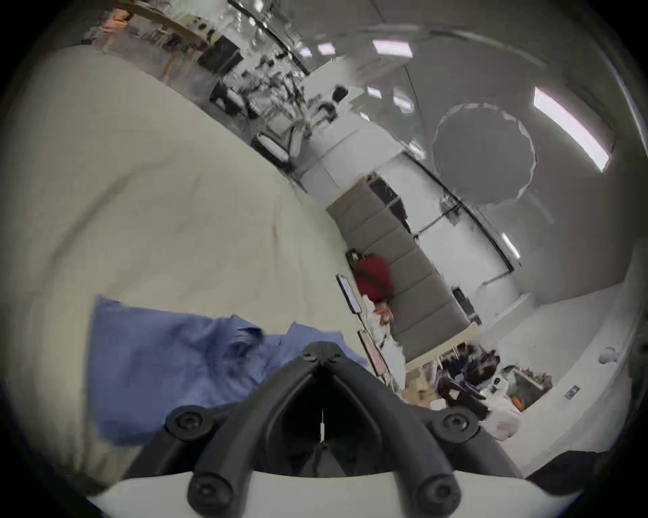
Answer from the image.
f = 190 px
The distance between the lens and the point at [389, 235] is 1030 mm.
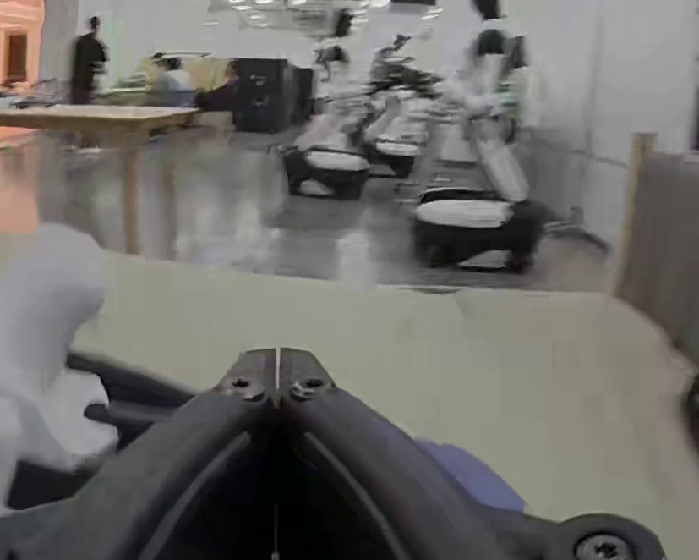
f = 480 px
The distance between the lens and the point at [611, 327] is 882 mm.
